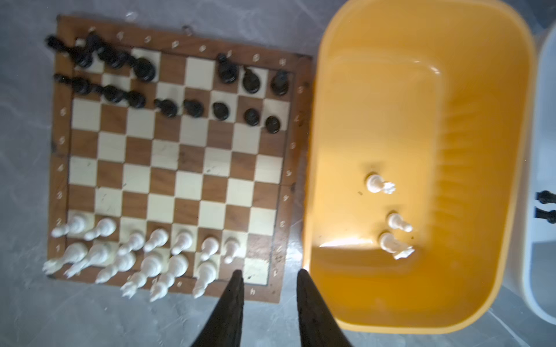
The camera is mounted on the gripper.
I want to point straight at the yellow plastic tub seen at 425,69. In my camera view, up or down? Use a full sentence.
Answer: To point straight at the yellow plastic tub seen at 425,69, the robot's hand shifts in its camera picture up.
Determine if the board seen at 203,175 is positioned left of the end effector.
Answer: yes
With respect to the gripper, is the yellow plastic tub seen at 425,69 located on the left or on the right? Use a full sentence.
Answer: In the photo, the yellow plastic tub seen at 425,69 is found to the right of the gripper.
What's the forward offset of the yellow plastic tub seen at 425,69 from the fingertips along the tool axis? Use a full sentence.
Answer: The approach depth from the fingertips to the yellow plastic tub seen at 425,69 is about 0.161 m.
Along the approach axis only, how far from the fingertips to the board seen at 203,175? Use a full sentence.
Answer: The axial distance from the jaws to the board seen at 203,175 is 0.110 m.
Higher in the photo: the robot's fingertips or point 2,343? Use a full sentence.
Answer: In the photo, the robot's fingertips appear higher than point 2,343.
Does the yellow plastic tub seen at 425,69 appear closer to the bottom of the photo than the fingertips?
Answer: No.
